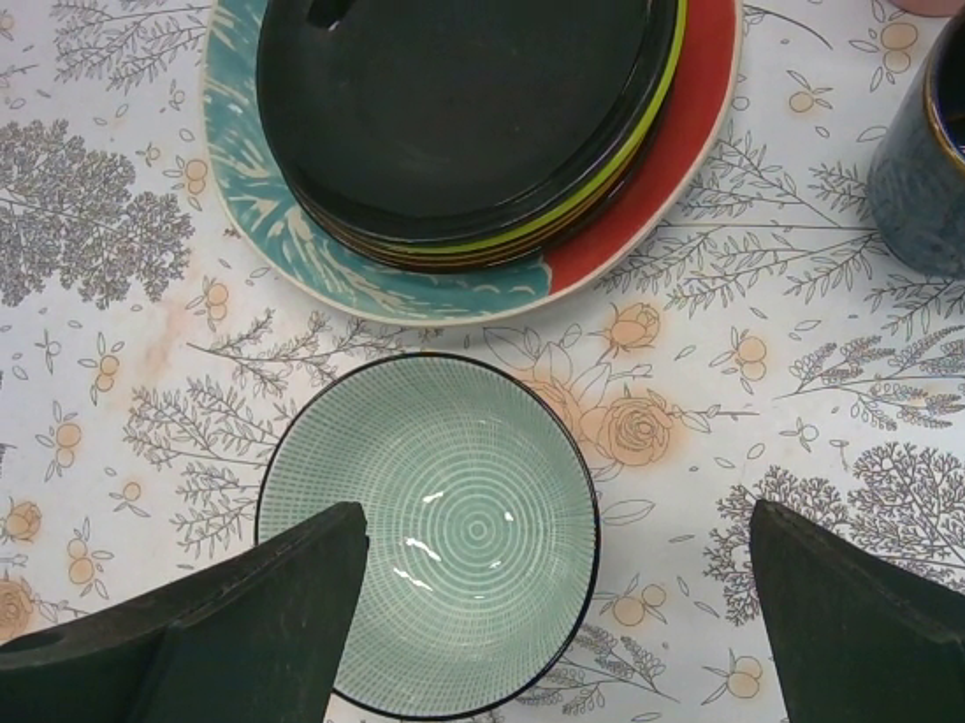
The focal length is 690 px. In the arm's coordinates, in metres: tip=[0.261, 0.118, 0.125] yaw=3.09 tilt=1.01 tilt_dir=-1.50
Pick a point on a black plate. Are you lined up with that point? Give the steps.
Black plate: at (428, 118)
Spot straight below the gripper: (597, 518)
Gap right in the picture: about -0.057 m
Gap up in the picture: about 0.135 m
Picture right, in the arm's axes = (cos(yaw), sin(yaw)) = (cos(3.09), sin(3.09)) = (-0.999, 0.052)
Picture up, in the arm's axes = (-sin(yaw), cos(yaw)) = (-0.052, -0.999)
Move = gap right * picture right + gap up * picture up = -0.057 * (-0.999, 0.052) + 0.135 * (-0.052, -0.999) = (0.050, -0.138) m
Target = tip + move = (0.261, 0.118) + (0.050, -0.138) = (0.311, -0.020) m
Distance to move = sqrt(0.050^2 + (-0.138)^2) = 0.147 m
Lined up (within 0.02 m)? 0.147 >= 0.02, so no
